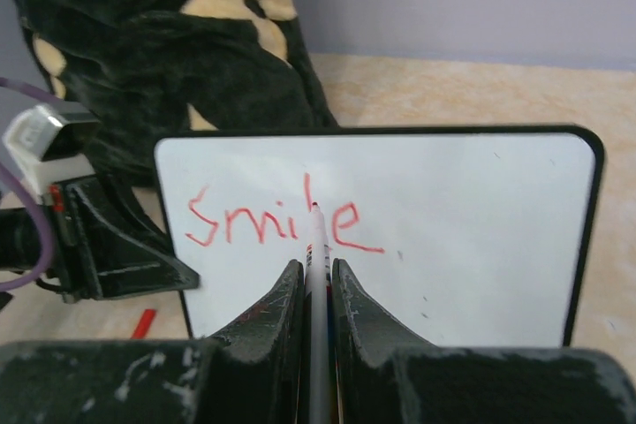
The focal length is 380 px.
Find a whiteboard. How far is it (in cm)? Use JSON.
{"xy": [462, 245], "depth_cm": 24.0}
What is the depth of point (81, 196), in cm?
29.3
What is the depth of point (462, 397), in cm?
3.2
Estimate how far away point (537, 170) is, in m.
0.213
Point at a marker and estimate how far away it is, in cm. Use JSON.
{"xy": [314, 379], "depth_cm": 9.2}
